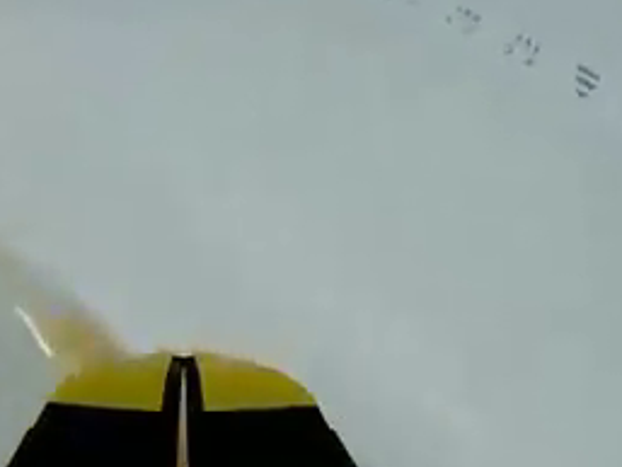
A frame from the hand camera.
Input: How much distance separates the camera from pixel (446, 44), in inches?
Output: Roughly 11.0 in.
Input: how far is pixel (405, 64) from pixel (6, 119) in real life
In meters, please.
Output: Just about 0.238 m.
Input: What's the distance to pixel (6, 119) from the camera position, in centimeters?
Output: The depth is 26.2 cm.
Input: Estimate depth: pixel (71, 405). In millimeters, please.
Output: I'd estimate 85 mm.
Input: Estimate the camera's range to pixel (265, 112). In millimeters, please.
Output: Around 259 mm.
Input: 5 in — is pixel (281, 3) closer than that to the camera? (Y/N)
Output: N
